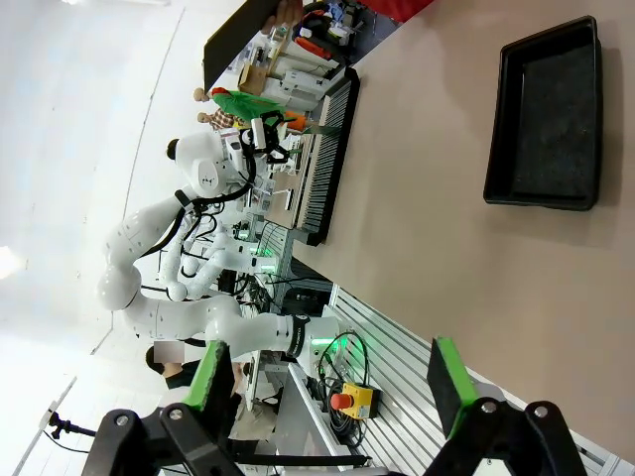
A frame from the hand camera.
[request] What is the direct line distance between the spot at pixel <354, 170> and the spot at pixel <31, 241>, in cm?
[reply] 561.3 cm.
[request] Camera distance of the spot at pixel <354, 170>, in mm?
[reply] 799 mm.
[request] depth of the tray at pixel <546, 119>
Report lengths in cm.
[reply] 29.3 cm.
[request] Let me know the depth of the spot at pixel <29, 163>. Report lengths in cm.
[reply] 396.2 cm.
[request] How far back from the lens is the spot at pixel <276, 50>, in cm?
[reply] 377.5 cm.
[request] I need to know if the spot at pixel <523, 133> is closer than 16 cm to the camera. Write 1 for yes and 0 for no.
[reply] 0
